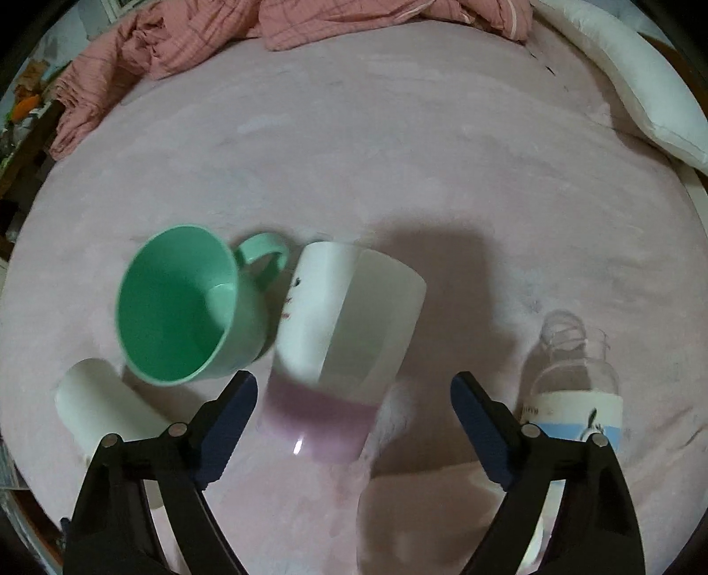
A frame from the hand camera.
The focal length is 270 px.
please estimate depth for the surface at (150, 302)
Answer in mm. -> 145 mm.
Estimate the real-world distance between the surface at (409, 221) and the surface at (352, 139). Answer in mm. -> 122 mm.
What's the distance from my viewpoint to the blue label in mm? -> 111 mm.
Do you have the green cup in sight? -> Yes.
